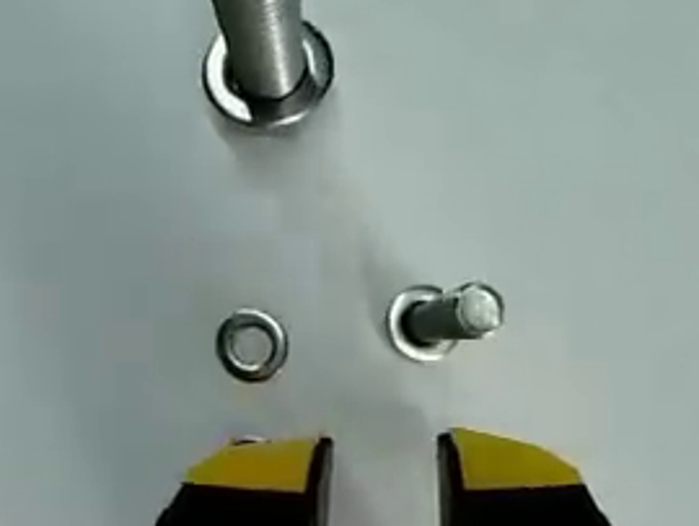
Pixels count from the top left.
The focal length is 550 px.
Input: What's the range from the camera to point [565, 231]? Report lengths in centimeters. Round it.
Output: 16
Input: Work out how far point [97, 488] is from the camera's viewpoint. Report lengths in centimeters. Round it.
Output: 14
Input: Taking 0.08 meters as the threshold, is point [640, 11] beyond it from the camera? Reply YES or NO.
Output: YES
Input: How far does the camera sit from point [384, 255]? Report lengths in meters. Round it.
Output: 0.15
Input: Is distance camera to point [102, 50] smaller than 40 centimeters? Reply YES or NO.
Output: YES
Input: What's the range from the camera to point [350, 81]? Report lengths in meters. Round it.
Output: 0.16
